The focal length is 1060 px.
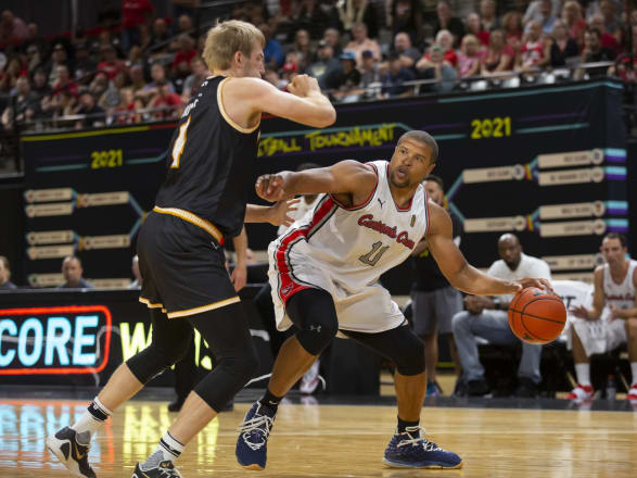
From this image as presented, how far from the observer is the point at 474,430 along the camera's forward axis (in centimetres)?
677

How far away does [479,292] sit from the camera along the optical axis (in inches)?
205

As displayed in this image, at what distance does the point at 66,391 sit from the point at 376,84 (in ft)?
18.9

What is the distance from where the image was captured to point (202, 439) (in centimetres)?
624

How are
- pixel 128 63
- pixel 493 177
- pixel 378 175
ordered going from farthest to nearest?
pixel 128 63, pixel 493 177, pixel 378 175

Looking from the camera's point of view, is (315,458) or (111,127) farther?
(111,127)

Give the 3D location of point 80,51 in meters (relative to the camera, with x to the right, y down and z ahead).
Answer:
(-4.49, -3.54, 20.07)

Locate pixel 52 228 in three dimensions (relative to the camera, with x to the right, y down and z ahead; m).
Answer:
(-3.91, -0.15, 15.61)

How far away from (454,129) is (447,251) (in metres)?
7.65

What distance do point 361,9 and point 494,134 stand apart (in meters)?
4.33

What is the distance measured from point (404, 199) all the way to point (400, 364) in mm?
801

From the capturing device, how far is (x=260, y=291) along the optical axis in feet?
32.0

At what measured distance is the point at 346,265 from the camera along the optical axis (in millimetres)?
5163

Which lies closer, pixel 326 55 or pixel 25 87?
pixel 326 55

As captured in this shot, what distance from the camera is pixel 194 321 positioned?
13.5 feet

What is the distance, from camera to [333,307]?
4926 millimetres

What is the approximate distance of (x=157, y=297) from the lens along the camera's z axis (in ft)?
14.1

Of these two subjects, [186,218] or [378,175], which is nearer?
[186,218]

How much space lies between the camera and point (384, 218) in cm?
503

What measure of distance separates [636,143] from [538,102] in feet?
3.86

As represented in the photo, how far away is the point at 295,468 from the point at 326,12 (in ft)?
42.1

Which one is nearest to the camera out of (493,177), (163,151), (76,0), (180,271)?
(180,271)

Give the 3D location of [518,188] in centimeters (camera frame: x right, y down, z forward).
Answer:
(231, -58, 1226)
